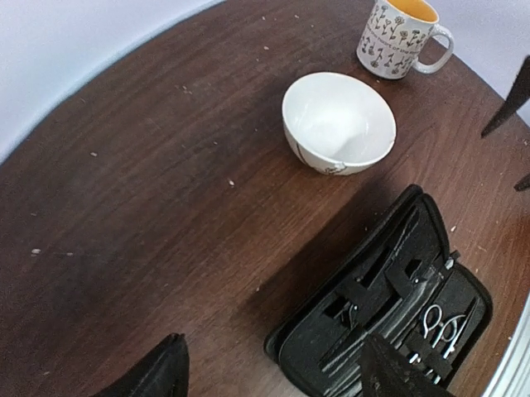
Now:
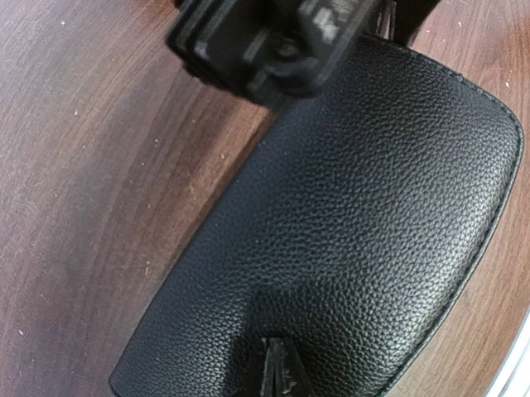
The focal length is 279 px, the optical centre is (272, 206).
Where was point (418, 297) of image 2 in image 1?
out of view
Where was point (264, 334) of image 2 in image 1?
out of view
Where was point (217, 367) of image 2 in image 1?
out of view
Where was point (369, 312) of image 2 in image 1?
out of view
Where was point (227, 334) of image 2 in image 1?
out of view
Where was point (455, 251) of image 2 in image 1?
out of view
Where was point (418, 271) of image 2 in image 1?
out of view
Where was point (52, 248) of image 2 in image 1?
[226, 369]
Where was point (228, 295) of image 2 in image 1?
out of view
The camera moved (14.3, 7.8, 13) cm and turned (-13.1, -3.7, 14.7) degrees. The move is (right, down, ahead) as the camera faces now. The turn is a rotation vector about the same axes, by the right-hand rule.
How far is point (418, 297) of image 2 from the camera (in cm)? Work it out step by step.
In image 1: out of view, so can't triangulate
Depth ≈ 8.5 cm
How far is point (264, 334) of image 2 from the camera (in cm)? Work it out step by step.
In image 1: out of view, so can't triangulate
Depth ≈ 9.2 cm
